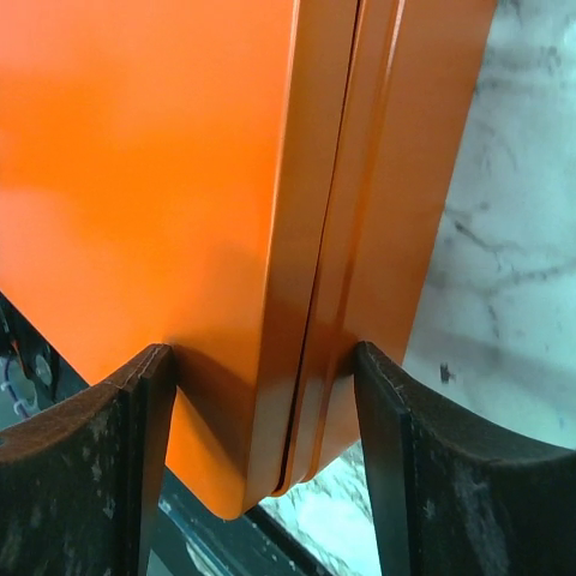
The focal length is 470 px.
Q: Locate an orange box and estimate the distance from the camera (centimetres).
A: (x=114, y=157), 14 centimeters
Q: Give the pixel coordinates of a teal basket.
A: No teal basket in view, so I can't say.
